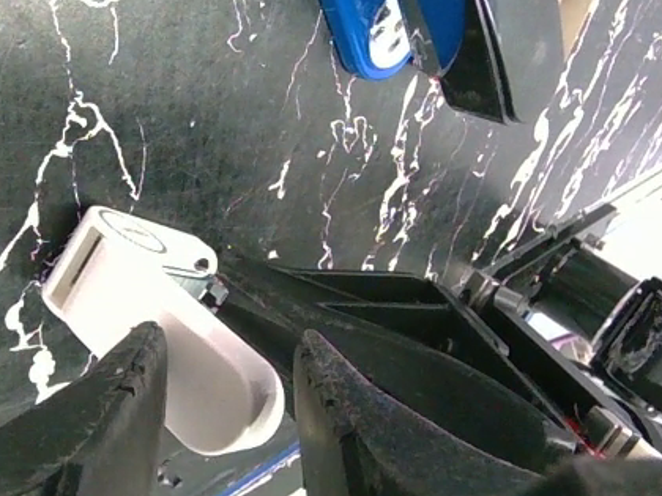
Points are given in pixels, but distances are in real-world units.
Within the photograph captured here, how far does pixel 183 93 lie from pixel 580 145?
35.9cm

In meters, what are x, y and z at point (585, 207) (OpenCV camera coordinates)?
(0.202, -0.033, 0.579)

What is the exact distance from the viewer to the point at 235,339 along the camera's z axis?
151mm

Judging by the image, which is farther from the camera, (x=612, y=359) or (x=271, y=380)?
(x=612, y=359)

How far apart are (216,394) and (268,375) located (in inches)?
0.47

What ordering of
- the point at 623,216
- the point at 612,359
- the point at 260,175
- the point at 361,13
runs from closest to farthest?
the point at 361,13 < the point at 260,175 < the point at 612,359 < the point at 623,216

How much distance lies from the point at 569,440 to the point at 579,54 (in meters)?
0.267

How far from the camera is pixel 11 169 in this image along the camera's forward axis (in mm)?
152

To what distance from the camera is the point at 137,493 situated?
10.5 cm

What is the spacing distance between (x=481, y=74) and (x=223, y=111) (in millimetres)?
72

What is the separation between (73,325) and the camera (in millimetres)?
165

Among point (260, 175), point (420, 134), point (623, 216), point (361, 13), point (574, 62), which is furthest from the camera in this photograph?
point (623, 216)

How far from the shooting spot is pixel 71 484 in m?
0.064

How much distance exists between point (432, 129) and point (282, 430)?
180 millimetres

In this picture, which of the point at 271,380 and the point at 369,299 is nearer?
the point at 271,380

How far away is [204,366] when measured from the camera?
0.480 ft

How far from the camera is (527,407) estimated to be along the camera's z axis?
0.572ft

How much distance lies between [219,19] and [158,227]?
6.1 cm

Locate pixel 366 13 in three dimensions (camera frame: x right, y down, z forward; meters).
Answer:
(0.010, -0.071, 0.210)

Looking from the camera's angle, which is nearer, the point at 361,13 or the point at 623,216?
the point at 361,13

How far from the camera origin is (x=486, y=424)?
177 millimetres

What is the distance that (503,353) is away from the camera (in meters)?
0.207

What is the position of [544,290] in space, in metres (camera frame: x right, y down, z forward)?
(0.166, 0.034, 0.564)
